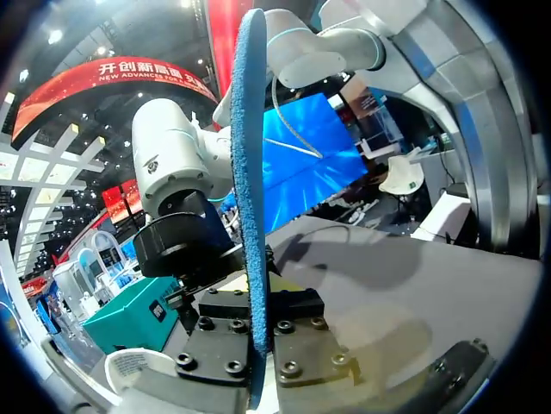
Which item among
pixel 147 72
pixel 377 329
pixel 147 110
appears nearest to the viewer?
pixel 377 329

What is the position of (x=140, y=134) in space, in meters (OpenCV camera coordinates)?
(-0.174, -0.098, 0.188)

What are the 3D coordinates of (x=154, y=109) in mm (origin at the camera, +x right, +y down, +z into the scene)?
(-171, -145, 204)

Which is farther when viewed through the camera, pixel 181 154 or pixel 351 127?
pixel 351 127

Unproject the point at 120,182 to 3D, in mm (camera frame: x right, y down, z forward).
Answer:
(-5509, -887, 5087)

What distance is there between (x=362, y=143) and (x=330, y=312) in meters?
4.910

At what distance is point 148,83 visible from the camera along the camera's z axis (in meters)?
3.062

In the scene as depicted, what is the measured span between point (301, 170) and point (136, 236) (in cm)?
236.8

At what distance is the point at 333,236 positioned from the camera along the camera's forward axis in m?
0.507

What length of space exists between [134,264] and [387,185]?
20.326 ft

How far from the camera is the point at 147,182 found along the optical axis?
0.530ft

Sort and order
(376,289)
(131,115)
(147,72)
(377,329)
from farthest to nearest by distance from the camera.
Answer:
1. (131,115)
2. (147,72)
3. (376,289)
4. (377,329)

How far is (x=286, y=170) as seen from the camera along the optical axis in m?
2.311

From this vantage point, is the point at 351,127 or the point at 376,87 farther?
the point at 351,127

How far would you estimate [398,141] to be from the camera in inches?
67.68

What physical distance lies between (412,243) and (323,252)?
9.39 inches

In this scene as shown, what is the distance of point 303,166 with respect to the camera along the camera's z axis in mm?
2361

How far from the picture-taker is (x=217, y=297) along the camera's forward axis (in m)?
0.080

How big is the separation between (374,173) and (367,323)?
13.208 feet

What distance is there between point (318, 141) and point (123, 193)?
662.9 centimetres

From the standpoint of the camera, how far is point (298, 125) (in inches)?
90.10

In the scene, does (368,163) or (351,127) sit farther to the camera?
(351,127)

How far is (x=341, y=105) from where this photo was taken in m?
4.166
